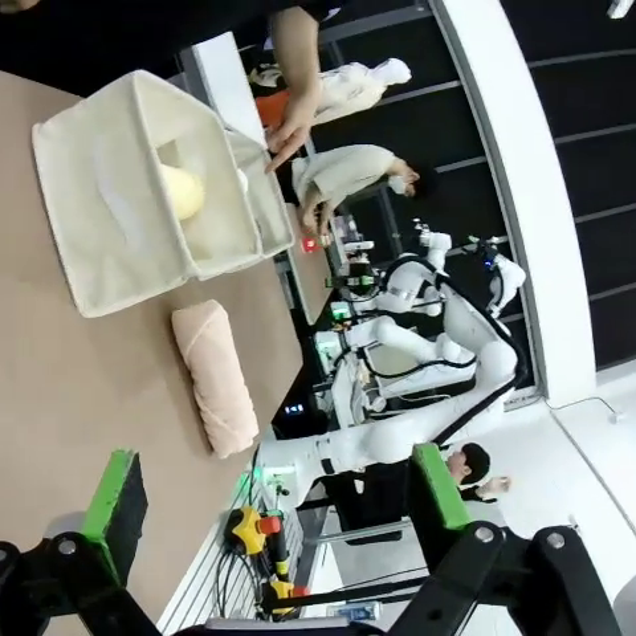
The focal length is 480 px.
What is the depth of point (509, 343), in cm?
108.5
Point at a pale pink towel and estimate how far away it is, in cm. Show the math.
Location: (200, 325)
Edge pixels: (195, 305), (237, 452)
Size in the image = √((237 - 195)² + (452 - 305)²) = 153 px
Actual size ≈ 20.6 cm
Depth = focal length · actual size / size in the image = 480 · 20.6 / 153 = 64.6 cm
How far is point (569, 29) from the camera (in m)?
3.39
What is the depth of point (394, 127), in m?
4.45
